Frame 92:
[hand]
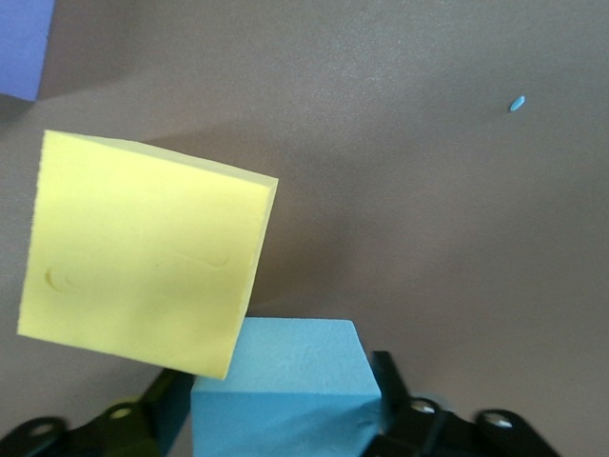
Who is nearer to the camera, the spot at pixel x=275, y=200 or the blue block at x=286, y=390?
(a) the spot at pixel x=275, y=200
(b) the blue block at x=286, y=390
b
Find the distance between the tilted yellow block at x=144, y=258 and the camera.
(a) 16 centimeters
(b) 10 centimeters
b
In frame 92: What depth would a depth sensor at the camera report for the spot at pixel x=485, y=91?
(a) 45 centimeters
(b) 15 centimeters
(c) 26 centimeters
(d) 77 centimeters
b
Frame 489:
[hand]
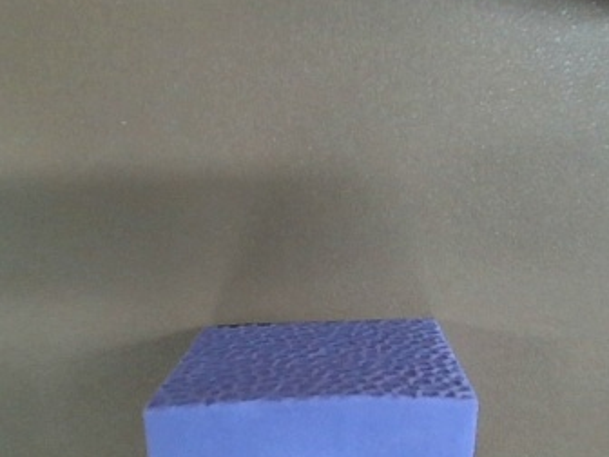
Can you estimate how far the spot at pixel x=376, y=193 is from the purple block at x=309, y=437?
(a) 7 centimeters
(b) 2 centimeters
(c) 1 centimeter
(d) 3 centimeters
a
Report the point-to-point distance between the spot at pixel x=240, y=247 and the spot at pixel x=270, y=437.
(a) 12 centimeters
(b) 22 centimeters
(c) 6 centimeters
c
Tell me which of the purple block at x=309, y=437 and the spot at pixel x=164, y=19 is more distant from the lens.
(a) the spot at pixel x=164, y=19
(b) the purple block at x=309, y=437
a
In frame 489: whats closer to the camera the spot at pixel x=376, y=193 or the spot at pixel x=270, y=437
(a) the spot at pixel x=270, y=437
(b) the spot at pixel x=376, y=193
a
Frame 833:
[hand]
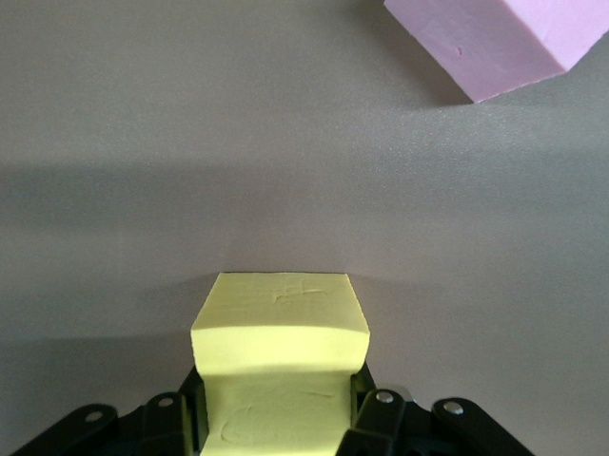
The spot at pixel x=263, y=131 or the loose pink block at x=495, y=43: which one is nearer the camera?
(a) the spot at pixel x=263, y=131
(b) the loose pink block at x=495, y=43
b
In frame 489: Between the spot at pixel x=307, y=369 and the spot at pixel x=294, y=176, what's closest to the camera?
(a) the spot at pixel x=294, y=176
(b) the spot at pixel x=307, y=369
b
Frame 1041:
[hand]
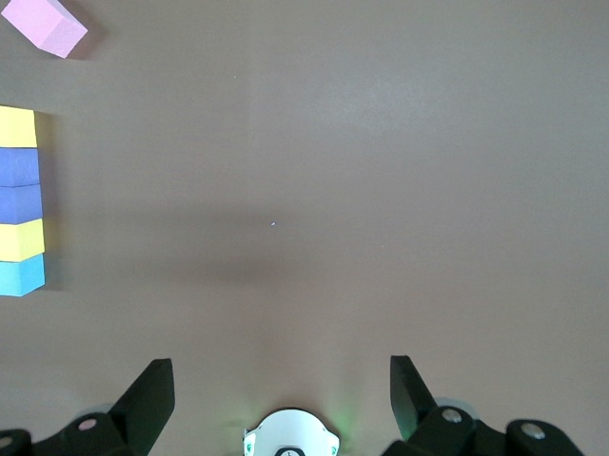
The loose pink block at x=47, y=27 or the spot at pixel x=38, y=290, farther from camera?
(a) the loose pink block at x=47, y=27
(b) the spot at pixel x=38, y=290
b
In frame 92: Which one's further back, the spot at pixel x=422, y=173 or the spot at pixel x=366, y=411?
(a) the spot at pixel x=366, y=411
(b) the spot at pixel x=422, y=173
b
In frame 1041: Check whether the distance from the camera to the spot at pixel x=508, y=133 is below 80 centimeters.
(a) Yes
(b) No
a
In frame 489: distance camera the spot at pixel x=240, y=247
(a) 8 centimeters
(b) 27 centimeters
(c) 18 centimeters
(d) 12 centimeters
c
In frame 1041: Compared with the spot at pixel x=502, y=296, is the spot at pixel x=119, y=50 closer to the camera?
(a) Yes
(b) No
a
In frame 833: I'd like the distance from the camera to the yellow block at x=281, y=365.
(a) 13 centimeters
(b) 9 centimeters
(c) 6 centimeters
a
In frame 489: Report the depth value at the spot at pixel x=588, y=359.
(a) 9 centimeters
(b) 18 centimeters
b
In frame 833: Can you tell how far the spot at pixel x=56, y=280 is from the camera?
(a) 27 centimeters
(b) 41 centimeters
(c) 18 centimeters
c
